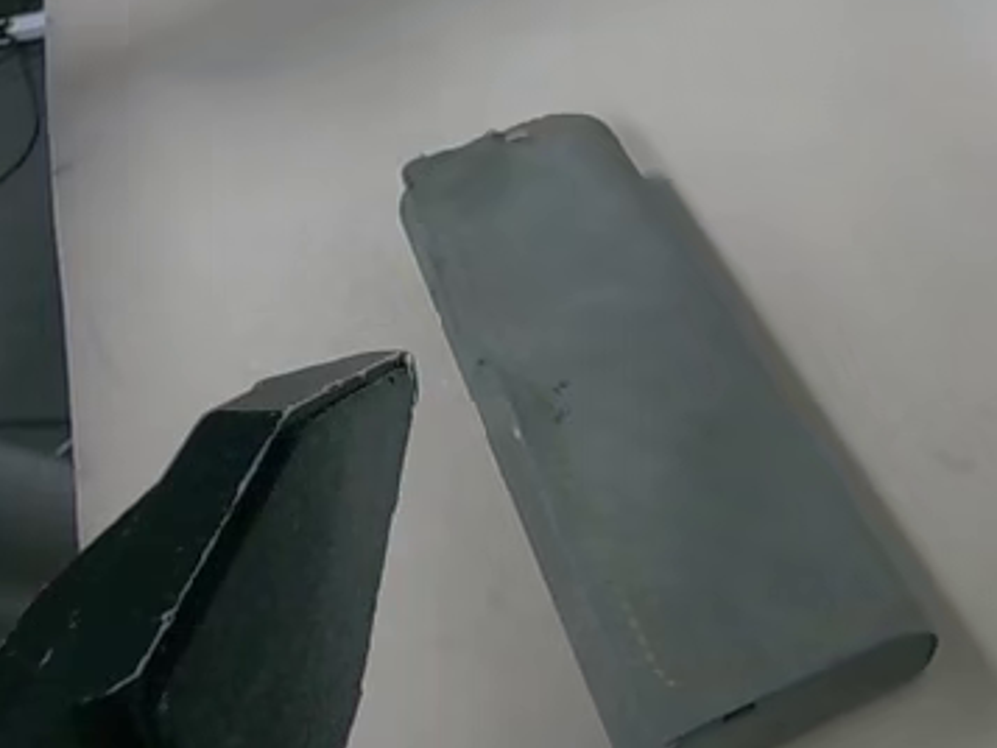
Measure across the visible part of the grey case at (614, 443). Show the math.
Actual size ≈ 5.7 cm
Endpoints: (512, 496), (768, 365)
Apparent size = sqrt((768 - 512)^2 + (496 - 365)^2) = 288 px
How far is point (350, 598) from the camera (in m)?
0.087
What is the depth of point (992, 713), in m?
0.201
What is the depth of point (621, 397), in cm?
22.0
